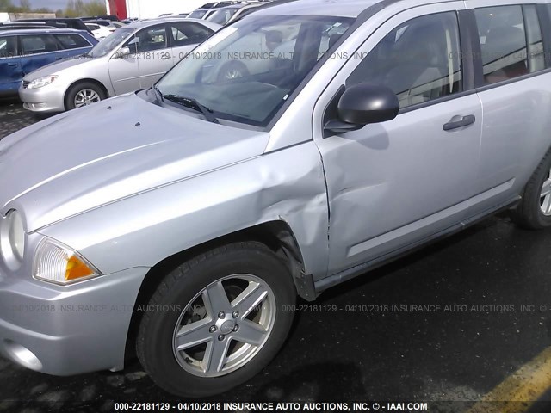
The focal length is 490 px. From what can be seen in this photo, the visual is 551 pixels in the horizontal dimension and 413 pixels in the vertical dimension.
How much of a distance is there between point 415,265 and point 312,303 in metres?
0.85

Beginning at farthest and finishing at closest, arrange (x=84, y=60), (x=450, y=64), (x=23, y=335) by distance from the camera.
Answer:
(x=84, y=60), (x=450, y=64), (x=23, y=335)

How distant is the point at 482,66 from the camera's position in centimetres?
296

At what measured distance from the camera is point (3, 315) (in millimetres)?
1981

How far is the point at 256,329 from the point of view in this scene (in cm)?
241

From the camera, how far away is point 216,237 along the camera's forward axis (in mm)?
2084

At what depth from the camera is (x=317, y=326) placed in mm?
2867

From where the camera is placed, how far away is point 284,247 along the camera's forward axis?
240 cm

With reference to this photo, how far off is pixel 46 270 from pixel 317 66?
153 cm

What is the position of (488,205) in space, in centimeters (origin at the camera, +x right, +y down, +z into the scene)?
(141, -1, 324)

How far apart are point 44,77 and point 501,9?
7311 millimetres

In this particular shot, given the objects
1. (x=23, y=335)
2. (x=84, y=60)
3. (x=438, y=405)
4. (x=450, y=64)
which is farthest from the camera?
(x=84, y=60)

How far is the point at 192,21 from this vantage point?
9.37 metres

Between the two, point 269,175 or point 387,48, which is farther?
point 387,48

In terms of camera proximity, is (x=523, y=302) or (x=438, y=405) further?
(x=523, y=302)

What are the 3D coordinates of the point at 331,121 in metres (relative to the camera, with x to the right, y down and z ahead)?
(0.27, -0.40, 2.31)

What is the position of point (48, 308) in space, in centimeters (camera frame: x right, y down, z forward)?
(-85, 38, 185)

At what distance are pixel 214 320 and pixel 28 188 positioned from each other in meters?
1.00

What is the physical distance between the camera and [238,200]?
2.07m

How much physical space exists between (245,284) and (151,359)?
21.0 inches

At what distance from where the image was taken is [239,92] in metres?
2.69

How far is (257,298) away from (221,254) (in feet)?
1.12
